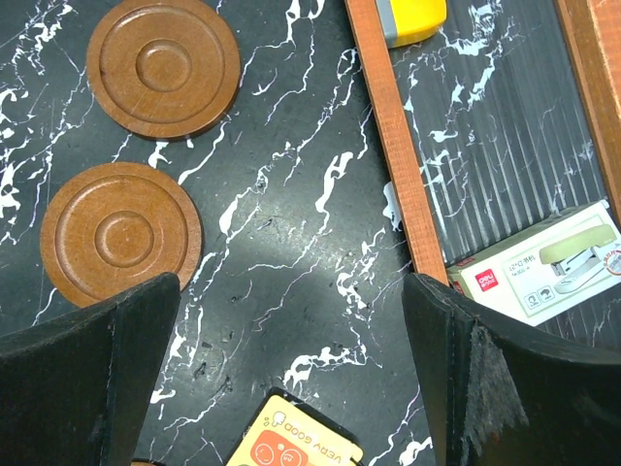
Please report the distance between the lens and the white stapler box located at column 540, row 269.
25.7 centimeters.
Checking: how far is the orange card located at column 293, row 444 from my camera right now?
26.9 centimeters.
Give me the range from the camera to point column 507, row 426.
7.4 centimeters.
